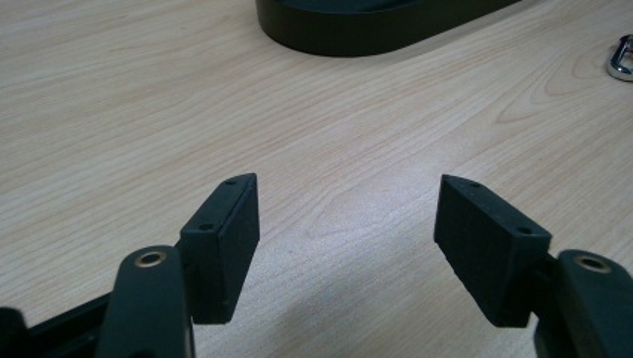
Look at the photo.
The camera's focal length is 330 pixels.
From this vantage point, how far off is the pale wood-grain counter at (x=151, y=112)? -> 0.202 m
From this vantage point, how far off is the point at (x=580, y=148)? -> 0.169 m
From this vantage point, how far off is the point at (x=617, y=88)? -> 0.198 m
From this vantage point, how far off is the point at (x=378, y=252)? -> 0.137 m
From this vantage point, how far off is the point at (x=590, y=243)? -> 0.135 m
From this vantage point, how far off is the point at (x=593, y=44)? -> 0.231 m
